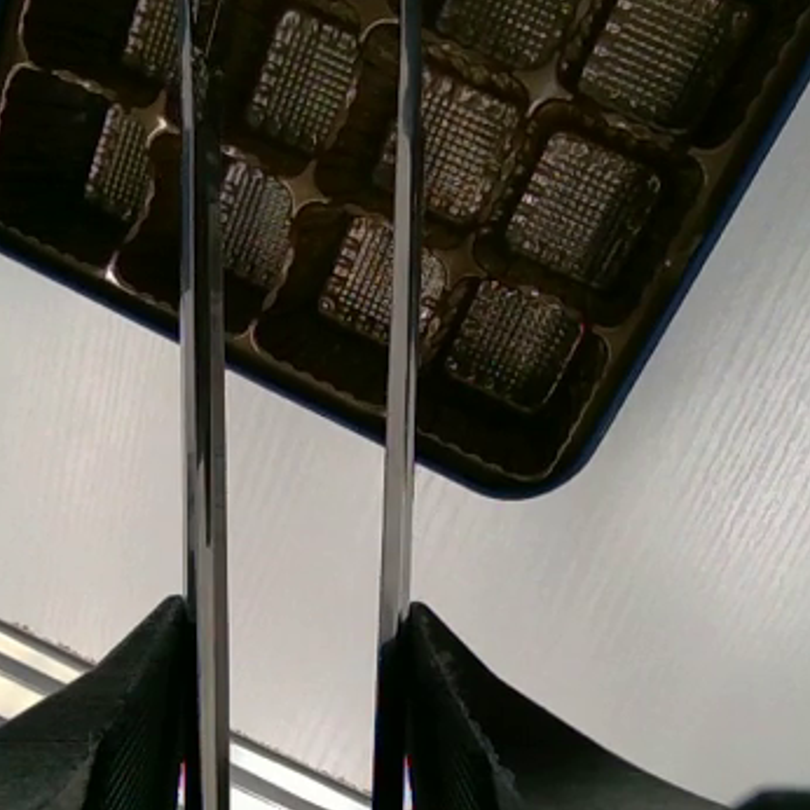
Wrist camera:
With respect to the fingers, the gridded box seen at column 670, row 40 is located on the right.
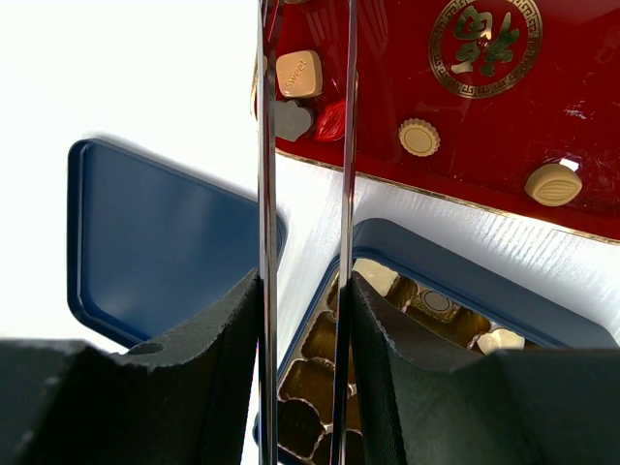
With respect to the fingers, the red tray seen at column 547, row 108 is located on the right.
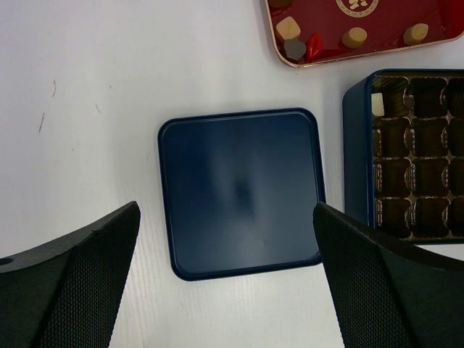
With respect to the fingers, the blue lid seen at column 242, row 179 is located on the right.
